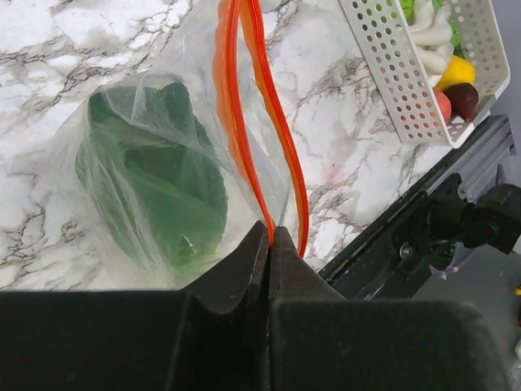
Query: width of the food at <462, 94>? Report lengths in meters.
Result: about 0.040 meters
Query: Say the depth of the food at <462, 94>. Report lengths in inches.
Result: about 19.5 inches
